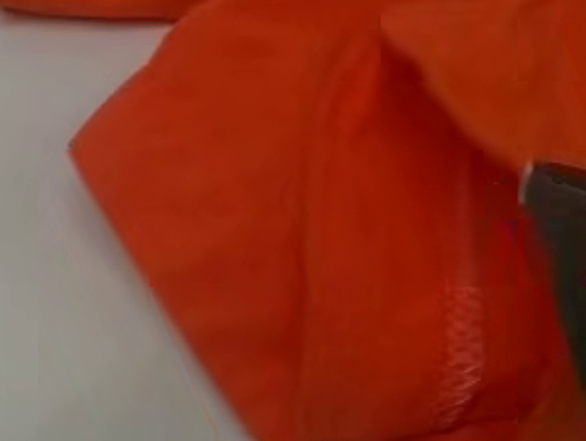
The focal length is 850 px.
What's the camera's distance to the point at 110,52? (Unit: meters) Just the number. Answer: 0.244
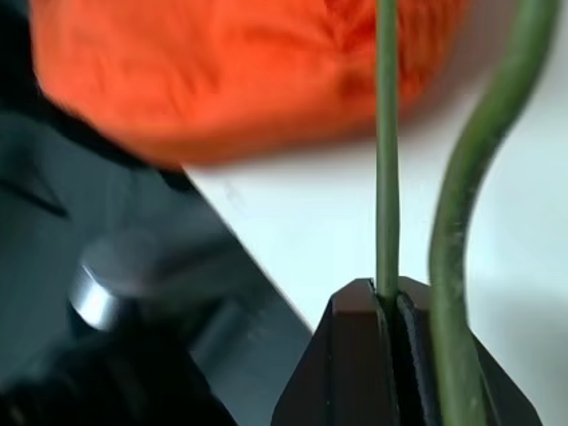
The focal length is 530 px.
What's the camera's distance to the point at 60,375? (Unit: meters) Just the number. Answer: 0.324
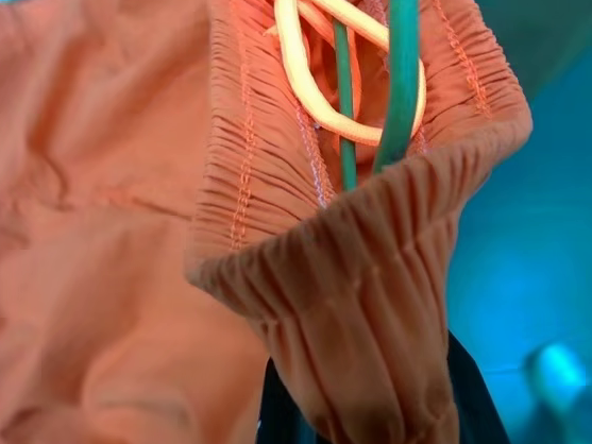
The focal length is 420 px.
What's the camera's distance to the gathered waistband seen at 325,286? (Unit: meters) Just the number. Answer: 0.062
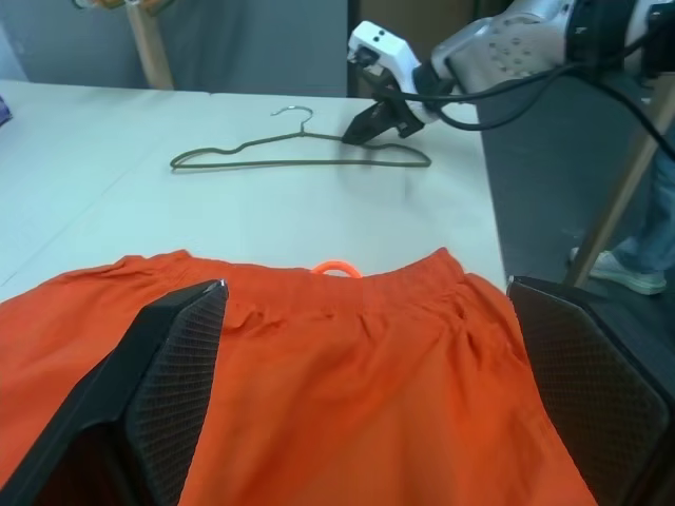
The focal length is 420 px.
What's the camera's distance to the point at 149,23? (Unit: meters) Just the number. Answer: 0.581
